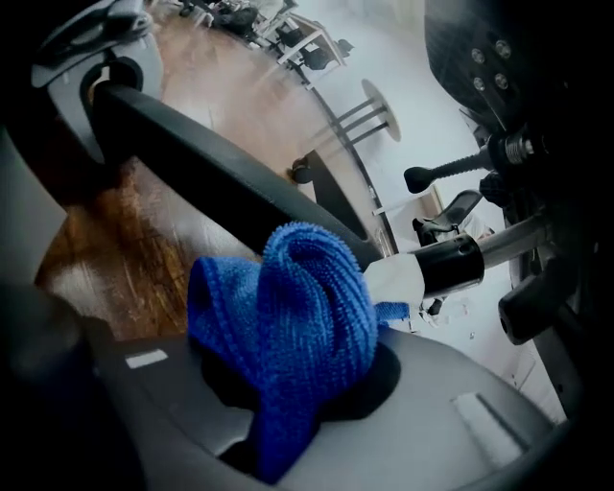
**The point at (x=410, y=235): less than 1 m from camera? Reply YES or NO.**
NO

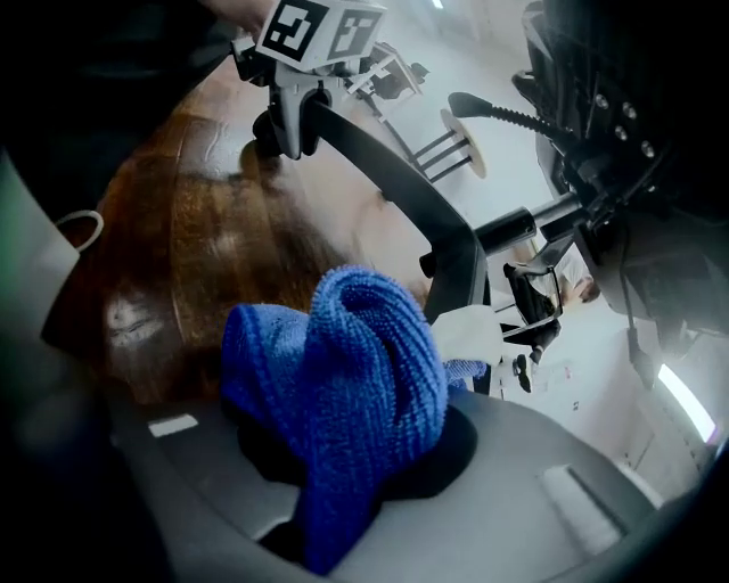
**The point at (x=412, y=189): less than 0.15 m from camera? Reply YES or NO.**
NO

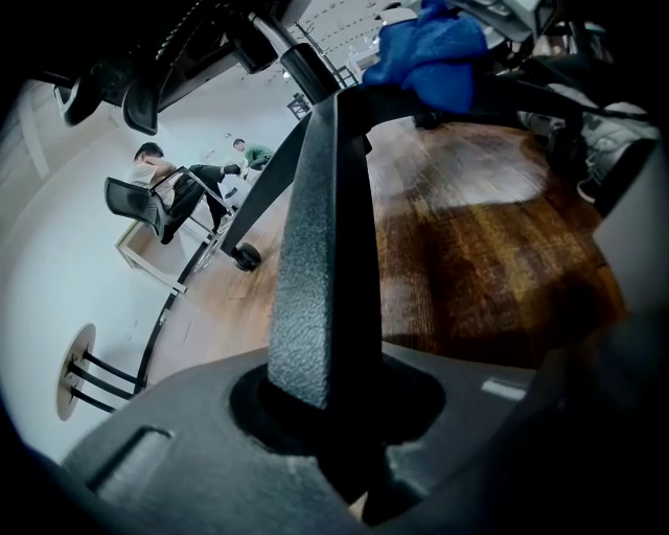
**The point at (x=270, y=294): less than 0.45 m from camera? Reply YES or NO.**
YES

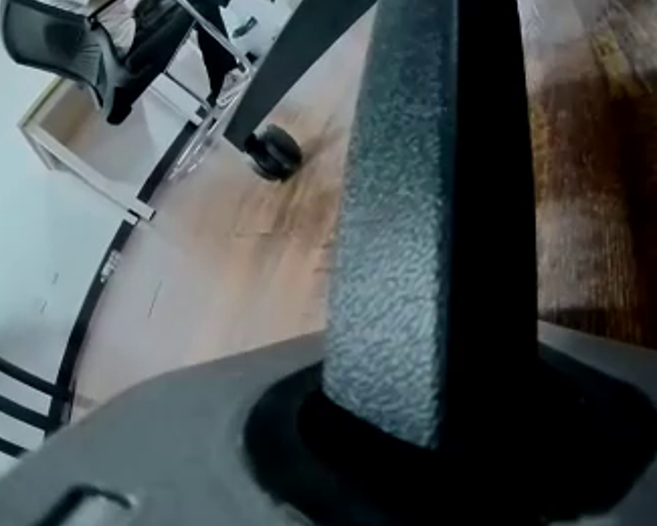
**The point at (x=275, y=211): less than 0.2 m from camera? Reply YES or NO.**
NO

